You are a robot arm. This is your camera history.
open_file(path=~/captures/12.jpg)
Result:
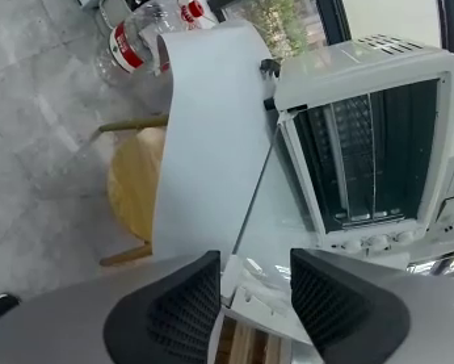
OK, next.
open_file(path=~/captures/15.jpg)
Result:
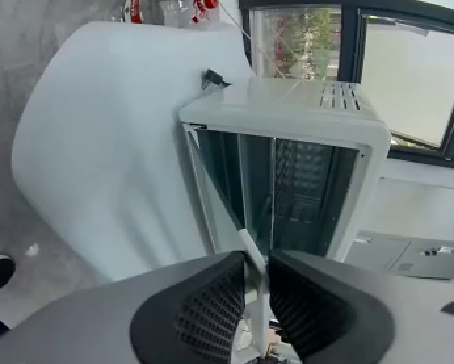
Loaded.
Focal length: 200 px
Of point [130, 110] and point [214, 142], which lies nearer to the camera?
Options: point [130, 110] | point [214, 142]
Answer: point [130, 110]
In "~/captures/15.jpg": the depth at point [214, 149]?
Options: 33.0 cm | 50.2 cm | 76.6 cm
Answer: 33.0 cm
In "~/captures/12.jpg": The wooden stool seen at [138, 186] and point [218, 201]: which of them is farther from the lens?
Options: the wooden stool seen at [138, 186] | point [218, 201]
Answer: the wooden stool seen at [138, 186]
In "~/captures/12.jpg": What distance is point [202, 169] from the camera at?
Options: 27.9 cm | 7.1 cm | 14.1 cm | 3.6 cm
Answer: 14.1 cm
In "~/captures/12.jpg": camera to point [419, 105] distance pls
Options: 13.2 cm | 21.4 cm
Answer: 21.4 cm
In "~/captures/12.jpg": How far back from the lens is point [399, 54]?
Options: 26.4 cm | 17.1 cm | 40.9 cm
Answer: 17.1 cm
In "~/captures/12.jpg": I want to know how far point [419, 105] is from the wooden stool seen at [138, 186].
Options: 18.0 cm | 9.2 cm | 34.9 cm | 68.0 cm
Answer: 68.0 cm
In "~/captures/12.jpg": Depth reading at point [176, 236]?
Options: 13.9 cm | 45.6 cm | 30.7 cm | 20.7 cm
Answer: 13.9 cm
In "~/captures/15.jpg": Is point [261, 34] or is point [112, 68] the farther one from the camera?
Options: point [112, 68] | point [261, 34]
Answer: point [261, 34]
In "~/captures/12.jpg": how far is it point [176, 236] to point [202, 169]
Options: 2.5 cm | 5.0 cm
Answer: 5.0 cm
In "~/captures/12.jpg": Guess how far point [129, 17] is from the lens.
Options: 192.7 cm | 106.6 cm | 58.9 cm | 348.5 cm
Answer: 58.9 cm
